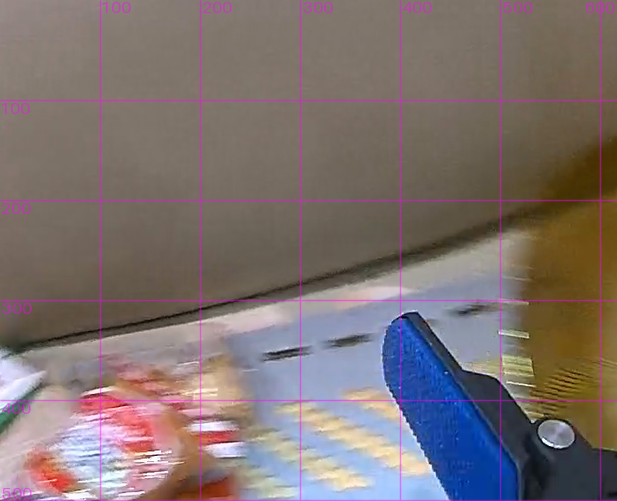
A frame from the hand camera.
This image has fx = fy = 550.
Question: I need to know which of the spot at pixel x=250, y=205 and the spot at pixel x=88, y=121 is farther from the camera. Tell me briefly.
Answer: The farther one is the spot at pixel x=250, y=205.

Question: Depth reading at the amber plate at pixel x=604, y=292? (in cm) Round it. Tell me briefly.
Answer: Estimated at 30cm.

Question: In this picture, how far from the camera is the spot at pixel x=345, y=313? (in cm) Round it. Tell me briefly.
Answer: Looks like 35cm.

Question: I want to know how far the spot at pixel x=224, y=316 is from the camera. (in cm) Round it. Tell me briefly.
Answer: Estimated at 35cm.

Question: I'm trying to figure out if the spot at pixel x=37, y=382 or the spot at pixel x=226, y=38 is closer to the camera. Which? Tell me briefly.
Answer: The nearer one is the spot at pixel x=226, y=38.

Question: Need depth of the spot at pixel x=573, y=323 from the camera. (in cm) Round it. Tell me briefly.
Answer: 30cm from the camera.

